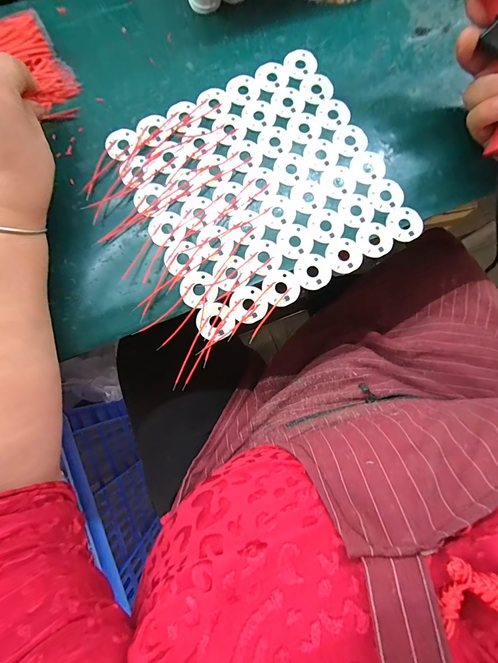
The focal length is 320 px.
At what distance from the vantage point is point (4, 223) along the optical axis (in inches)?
8.72

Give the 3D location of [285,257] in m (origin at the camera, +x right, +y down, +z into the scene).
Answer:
(0.031, -0.063, 0.273)

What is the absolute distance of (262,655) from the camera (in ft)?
0.433

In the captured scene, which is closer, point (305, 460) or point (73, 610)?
point (73, 610)

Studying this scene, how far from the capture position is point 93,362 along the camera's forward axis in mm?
715

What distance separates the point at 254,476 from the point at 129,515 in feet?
1.763

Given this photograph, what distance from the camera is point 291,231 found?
0.906 ft

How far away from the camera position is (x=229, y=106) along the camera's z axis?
0.297 m

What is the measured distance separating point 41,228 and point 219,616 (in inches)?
10.85

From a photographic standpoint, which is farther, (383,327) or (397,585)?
(383,327)

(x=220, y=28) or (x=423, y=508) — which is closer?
(x=423, y=508)

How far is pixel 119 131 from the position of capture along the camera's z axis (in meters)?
0.289

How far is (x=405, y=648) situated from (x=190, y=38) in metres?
0.462

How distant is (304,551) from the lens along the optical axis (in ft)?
0.518

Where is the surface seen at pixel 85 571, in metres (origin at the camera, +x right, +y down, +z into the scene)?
(-0.093, 0.137, 0.183)

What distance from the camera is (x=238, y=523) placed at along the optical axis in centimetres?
18.2

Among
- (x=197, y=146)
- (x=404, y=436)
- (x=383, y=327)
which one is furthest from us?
(x=383, y=327)

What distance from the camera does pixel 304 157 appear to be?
0.946 feet

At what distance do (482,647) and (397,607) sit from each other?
4.1 cm

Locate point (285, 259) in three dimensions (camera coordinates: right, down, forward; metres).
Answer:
(0.031, -0.061, 0.273)

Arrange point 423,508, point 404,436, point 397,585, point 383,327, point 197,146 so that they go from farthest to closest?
point 383,327, point 197,146, point 404,436, point 423,508, point 397,585

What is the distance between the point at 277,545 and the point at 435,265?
1.259ft

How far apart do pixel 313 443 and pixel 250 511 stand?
0.066 meters
